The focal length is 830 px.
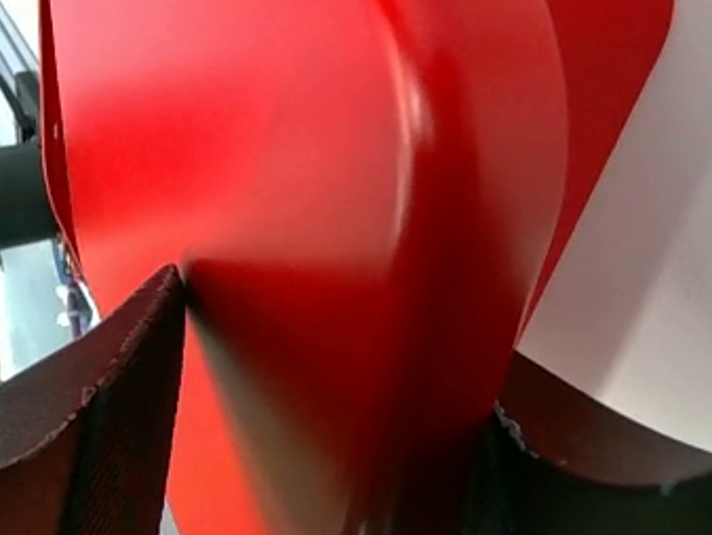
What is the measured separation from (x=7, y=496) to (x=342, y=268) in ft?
0.130

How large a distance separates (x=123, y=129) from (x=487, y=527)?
117 mm

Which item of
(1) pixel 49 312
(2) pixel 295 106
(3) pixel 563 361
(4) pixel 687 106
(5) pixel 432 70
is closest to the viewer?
(5) pixel 432 70

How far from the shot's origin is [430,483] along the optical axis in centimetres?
9.6

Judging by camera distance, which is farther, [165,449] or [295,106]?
[165,449]

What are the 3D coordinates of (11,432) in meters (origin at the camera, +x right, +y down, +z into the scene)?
(-0.033, 0.016, 0.079)

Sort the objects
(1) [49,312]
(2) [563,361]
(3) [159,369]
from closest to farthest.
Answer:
1. (3) [159,369]
2. (2) [563,361]
3. (1) [49,312]

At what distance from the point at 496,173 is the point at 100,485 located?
0.054m

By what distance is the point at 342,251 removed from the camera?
0.287ft

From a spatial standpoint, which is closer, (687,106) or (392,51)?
(392,51)

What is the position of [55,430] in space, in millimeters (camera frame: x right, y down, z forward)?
(-29, 16, 79)

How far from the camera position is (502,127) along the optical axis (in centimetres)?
7.4

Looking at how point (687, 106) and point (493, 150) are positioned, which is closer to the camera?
point (493, 150)

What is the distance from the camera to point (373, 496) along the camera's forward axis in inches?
3.74

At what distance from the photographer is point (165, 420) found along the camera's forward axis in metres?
0.128

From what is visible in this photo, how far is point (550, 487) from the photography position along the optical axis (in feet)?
0.223

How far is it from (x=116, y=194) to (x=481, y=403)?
12.8cm

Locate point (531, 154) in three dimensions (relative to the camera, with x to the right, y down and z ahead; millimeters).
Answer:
(16, -11, 77)

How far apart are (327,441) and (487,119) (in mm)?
47

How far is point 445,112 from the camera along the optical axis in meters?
0.070

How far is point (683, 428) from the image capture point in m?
0.161

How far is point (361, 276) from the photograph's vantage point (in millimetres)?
84

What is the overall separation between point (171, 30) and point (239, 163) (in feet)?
0.100
